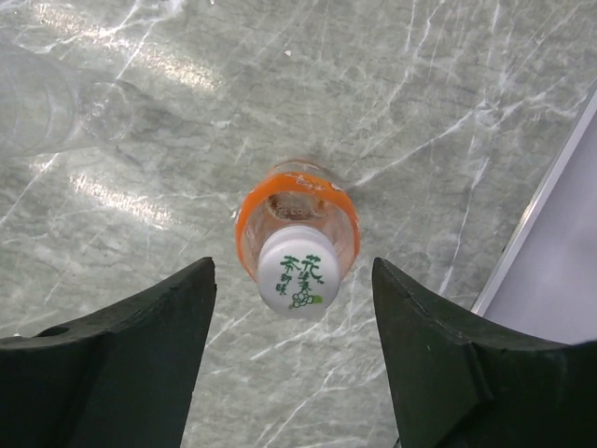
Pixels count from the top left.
Question: how much do we shift the wrist sideways to center the fingers on the whitish bottle cap
Answer: right: 0.003 m

Question: What is the distance between the camera and the whitish bottle cap?
Answer: 0.150 m

